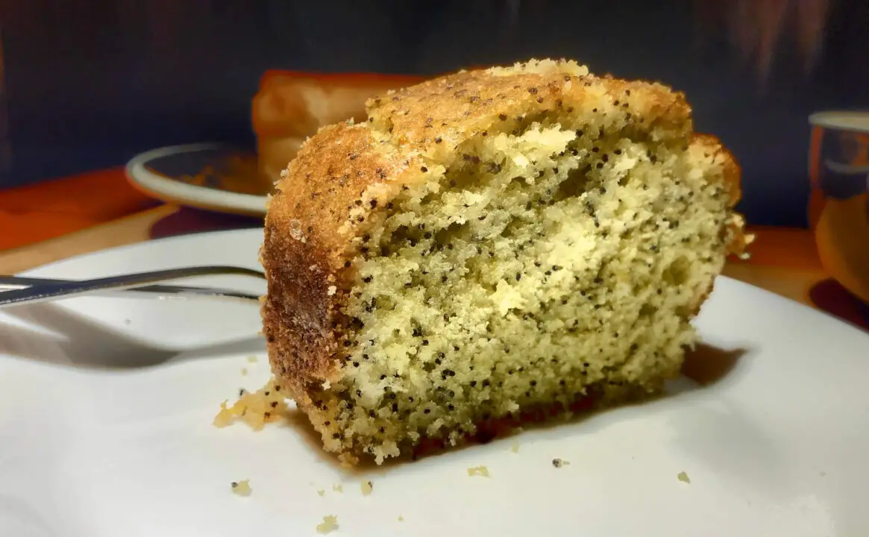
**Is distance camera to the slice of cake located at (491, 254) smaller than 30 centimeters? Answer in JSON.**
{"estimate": true}

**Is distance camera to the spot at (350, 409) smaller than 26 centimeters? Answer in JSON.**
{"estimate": true}

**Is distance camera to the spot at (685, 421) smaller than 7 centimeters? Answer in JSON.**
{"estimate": false}

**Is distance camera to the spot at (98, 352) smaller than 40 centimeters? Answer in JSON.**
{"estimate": true}

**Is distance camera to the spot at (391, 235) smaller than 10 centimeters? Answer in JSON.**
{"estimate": false}

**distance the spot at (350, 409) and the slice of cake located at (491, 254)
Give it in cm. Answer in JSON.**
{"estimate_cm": 4.1}

